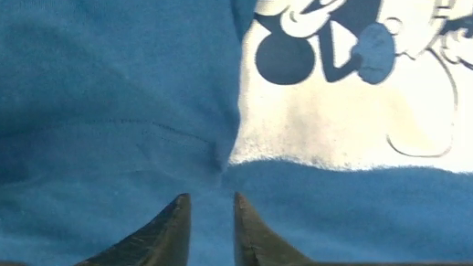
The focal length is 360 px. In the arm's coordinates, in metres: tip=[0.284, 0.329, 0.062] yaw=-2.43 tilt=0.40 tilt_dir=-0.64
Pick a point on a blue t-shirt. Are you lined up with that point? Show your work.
Blue t-shirt: pixel (322, 79)
Spot straight below the gripper: (221, 158)
Gap right in the image ≈ 0.047 m
Gap up in the image ≈ 0.042 m
Image right, in the arm's axes = (cos(yaw), sin(yaw)) = (cos(-2.43), sin(-2.43)) = (-0.757, -0.653)
Image up, in the arm's axes = (-sin(yaw), cos(yaw)) = (0.653, -0.757)
Move = gap right * image right + gap up * image up = 0.047 * (-0.757, -0.653) + 0.042 * (0.653, -0.757) = (-0.008, -0.062) m
Goal = tip + move = (0.284, 0.329) + (-0.008, -0.062) = (0.276, 0.267) m
Distance to move = sqrt((-0.008)^2 + (-0.062)^2) = 0.063 m
Lined up (within 0.02 m)? 0.063 >= 0.02, so no
